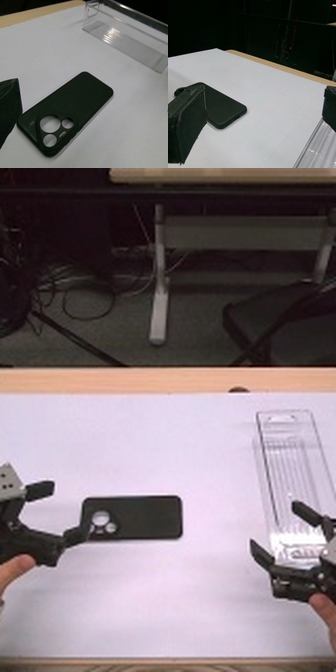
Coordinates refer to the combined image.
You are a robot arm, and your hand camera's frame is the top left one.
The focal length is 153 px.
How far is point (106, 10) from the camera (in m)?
0.452
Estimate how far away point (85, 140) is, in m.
0.223
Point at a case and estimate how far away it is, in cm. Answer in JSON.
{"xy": [66, 111], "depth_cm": 24.1}
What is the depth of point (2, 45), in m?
0.337
